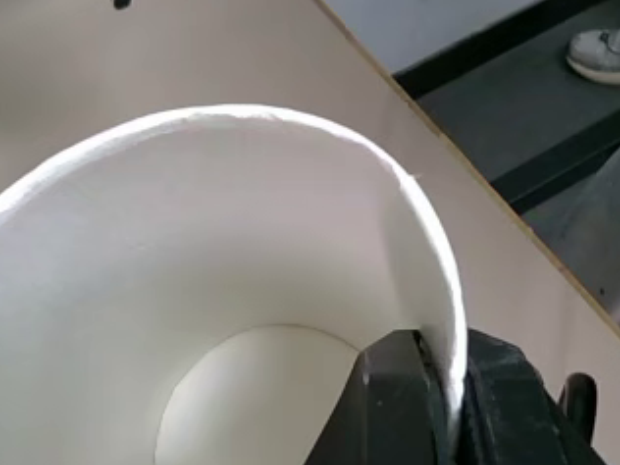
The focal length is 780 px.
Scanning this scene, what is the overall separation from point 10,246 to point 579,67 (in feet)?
4.289

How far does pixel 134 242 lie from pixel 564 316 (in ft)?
0.764

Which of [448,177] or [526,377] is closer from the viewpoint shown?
[526,377]

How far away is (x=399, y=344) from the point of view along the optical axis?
3.21 inches

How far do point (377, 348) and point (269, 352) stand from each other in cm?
6.8

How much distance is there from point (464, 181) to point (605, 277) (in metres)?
0.188

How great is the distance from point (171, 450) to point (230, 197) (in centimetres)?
6.1

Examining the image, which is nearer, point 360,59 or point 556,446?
point 556,446

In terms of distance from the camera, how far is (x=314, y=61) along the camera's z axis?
0.402 meters

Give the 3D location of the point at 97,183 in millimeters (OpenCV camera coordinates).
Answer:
(-26, -6, 95)

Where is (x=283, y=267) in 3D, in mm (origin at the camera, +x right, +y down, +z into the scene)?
(-4, 6, 129)

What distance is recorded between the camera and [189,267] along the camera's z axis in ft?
0.414

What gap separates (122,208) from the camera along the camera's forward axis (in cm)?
10.3

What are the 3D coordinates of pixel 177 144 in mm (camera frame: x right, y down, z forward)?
(-15, -10, 92)

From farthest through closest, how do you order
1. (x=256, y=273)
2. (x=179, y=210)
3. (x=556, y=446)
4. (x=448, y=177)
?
(x=448, y=177) → (x=256, y=273) → (x=179, y=210) → (x=556, y=446)

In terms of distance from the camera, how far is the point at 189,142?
0.092 meters

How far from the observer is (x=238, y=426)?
145 millimetres

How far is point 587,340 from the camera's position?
0.976 ft

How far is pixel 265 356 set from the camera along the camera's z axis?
0.146 metres

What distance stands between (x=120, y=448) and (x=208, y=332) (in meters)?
0.026

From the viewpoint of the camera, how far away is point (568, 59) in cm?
129.9

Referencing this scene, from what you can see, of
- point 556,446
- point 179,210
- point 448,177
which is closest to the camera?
point 556,446

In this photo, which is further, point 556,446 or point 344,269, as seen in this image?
point 344,269
